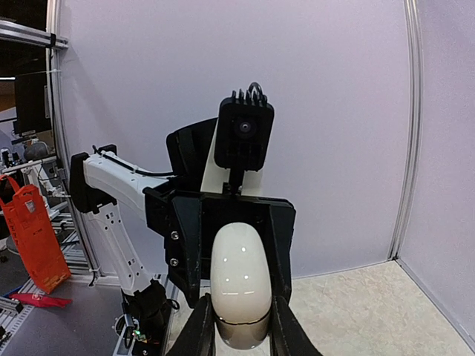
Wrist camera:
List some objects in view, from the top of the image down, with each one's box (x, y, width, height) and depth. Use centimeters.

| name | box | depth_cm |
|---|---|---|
| orange bag | [0, 175, 71, 119] | 55.1 |
| red pouch | [9, 293, 63, 15] | 54.1 |

